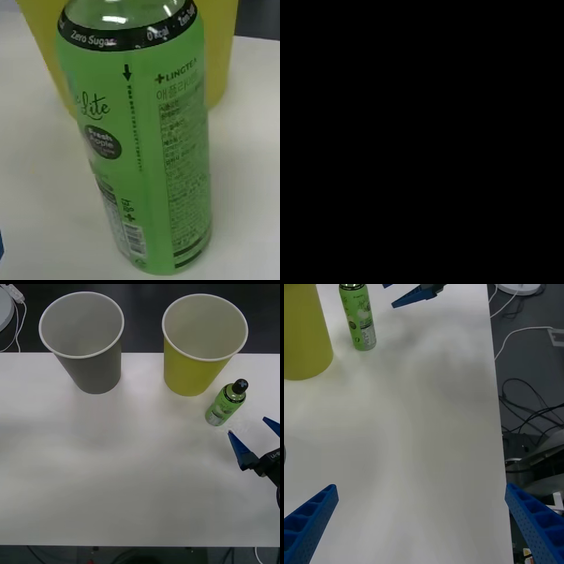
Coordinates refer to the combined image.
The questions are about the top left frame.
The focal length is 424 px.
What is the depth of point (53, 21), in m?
0.284
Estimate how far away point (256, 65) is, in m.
0.402
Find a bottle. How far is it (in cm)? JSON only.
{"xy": [135, 85], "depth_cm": 15.6}
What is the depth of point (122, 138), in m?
0.174
